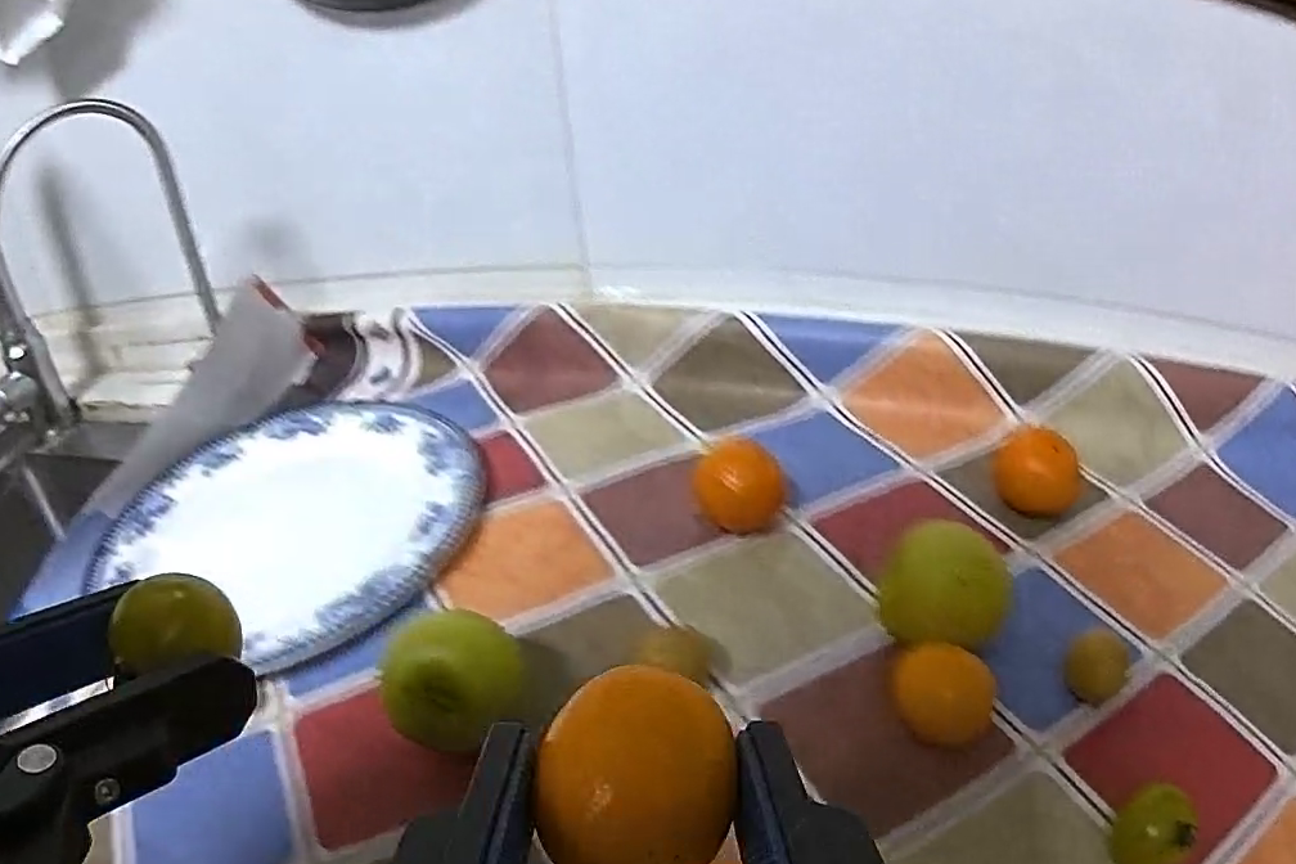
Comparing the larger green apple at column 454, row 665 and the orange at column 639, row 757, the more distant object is the larger green apple.
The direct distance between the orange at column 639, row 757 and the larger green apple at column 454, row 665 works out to 15 cm.
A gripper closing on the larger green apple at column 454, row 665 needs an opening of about 5 cm.
